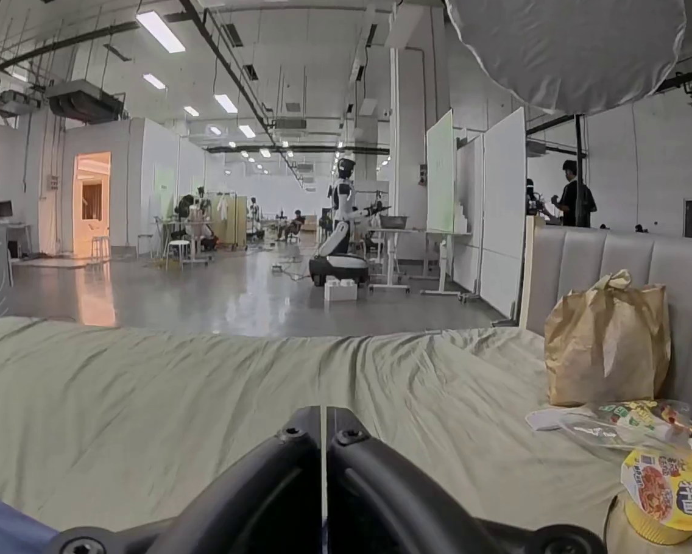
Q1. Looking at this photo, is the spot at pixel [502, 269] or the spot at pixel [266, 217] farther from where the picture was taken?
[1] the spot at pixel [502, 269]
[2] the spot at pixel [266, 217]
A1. 2

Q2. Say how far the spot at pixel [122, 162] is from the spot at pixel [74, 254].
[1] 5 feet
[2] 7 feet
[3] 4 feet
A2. 2

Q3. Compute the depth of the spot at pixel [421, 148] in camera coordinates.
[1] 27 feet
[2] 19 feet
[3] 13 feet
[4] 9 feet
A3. 2

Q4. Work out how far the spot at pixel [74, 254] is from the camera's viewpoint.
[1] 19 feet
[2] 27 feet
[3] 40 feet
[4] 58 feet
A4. 1

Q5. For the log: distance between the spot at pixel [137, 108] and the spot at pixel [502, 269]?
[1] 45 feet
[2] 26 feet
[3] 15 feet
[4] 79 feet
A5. 2

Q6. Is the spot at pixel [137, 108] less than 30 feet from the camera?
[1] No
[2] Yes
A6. 2

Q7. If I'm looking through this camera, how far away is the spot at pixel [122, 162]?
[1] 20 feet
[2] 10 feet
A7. 1

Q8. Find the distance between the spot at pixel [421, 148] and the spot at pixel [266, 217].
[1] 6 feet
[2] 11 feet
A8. 2

